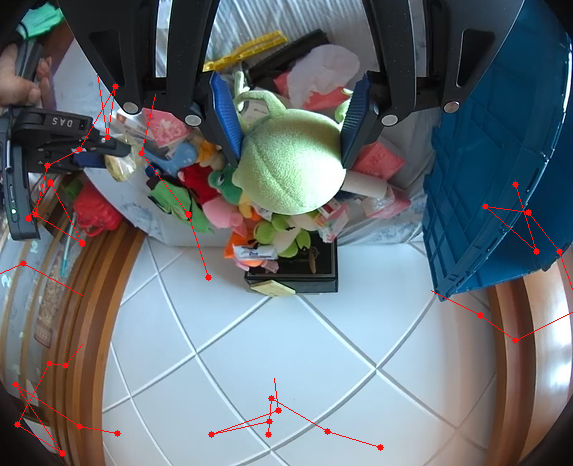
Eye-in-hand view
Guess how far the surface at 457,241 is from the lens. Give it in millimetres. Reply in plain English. Approximately 281mm.
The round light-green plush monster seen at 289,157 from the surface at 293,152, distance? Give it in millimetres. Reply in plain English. Approximately 3mm.
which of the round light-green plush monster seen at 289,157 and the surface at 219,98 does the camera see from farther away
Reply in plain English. The round light-green plush monster seen at 289,157 is the farther one.
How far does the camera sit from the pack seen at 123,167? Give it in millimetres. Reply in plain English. Somewhere near 175mm.
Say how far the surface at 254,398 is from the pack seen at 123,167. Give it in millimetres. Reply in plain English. Somewhere around 694mm.
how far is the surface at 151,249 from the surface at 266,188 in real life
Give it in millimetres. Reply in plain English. 1111mm or so.
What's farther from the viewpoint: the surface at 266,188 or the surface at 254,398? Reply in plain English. It's the surface at 254,398.
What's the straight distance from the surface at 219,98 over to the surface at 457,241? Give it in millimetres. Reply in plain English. Somewhere around 372mm.
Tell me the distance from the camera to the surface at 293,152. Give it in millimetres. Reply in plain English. Estimated at 101mm.
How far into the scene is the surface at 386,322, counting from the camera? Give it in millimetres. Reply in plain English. I'd say 601mm.
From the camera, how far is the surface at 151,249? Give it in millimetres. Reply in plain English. Maybe 962mm.
